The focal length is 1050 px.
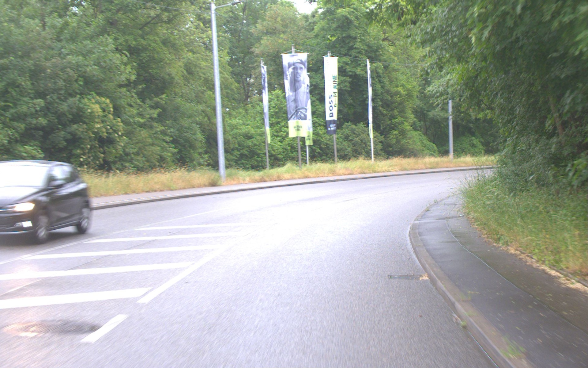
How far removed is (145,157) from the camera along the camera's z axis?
47664 millimetres

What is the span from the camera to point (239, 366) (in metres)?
7.83

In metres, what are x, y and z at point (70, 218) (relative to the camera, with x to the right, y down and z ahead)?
(-4.07, 0.70, 19.30)

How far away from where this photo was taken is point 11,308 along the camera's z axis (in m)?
10.4

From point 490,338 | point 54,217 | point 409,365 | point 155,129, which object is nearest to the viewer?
point 409,365

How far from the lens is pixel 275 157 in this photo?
225 ft

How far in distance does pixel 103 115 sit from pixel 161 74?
48.5 feet

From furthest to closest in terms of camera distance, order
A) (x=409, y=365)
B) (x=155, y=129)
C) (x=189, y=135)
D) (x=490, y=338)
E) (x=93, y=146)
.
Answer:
(x=189, y=135) > (x=155, y=129) > (x=93, y=146) > (x=490, y=338) > (x=409, y=365)

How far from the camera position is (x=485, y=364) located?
798cm

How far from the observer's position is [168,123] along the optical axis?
5144cm

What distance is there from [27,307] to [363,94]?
69.8 metres

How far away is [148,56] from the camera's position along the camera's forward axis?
169 feet

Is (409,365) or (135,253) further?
(135,253)

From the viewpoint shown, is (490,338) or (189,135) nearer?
(490,338)

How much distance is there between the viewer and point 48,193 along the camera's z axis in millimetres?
18846

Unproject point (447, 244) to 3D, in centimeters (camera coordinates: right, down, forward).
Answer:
(259, 107, 1752)

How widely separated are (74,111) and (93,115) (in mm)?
1833

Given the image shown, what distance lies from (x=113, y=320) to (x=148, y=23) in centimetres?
4527

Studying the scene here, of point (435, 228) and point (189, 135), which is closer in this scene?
point (435, 228)

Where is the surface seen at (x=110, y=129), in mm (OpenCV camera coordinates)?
(-7551, -2091, 43533)

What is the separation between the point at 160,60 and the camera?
52.1 metres

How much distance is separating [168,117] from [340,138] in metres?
20.7

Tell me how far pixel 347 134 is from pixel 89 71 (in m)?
35.2
